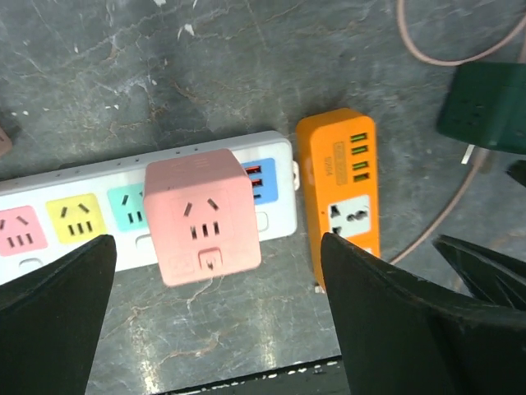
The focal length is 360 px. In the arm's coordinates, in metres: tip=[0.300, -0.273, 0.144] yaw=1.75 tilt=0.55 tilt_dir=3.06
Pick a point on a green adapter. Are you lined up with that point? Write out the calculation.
Green adapter: pixel (502, 111)
Where the gripper would land: (204, 205)
Error right in the image ≈ 0.207 m
Error up in the image ≈ 0.042 m
Image right, in the arm's axes = (cos(yaw), sin(yaw)) = (cos(1.75), sin(1.75)) = (-0.178, 0.984)
Image up, in the arm's axes = (-sin(yaw), cos(yaw)) = (-0.984, -0.178)
Move = error right × image right + error up × image up = 0.207 × (-0.178, 0.984) + 0.042 × (-0.984, -0.178) = (-0.078, 0.196) m
New position = tip + move = (0.300, -0.273) + (-0.078, 0.196) = (0.222, -0.077) m
Length of the move = √((-0.078)² + 0.196²) = 0.211 m
Lined up (within 0.02 m)? 0.211 ≥ 0.02, so no
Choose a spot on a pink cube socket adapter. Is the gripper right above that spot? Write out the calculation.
Pink cube socket adapter: pixel (197, 185)
Where the gripper would land: (204, 205)
Error right in the image ≈ -0.004 m
Error up in the image ≈ 0.012 m
Image right, in the arm's axes = (cos(yaw), sin(yaw)) = (cos(1.75), sin(1.75)) = (-0.178, 0.984)
Image up, in the arm's axes = (-sin(yaw), cos(yaw)) = (-0.984, -0.178)
Move = error right × image right + error up × image up = -0.004 × (-0.178, 0.984) + 0.012 × (-0.984, -0.178) = (-0.011, -0.006) m
New position = tip + move = (0.300, -0.273) + (-0.011, -0.006) = (0.289, -0.279) m
Length of the move = √((-0.011)² + (-0.006)²) = 0.013 m
Lined up (within 0.02 m)? 0.013 < 0.02, so yes
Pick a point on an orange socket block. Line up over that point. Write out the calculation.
Orange socket block: pixel (335, 133)
Where the gripper would land: (204, 205)
Error right in the image ≈ 0.099 m
Error up in the image ≈ 0.026 m
Image right, in the arm's axes = (cos(yaw), sin(yaw)) = (cos(1.75), sin(1.75)) = (-0.178, 0.984)
Image up, in the arm's axes = (-sin(yaw), cos(yaw)) = (-0.984, -0.178)
Move = error right × image right + error up × image up = 0.099 × (-0.178, 0.984) + 0.026 × (-0.984, -0.178) = (-0.043, 0.093) m
New position = tip + move = (0.300, -0.273) + (-0.043, 0.093) = (0.257, -0.180) m
Length of the move = √((-0.043)² + 0.093²) = 0.102 m
Lined up before moving (within 0.02 m)? 0.102 ≥ 0.02, so no
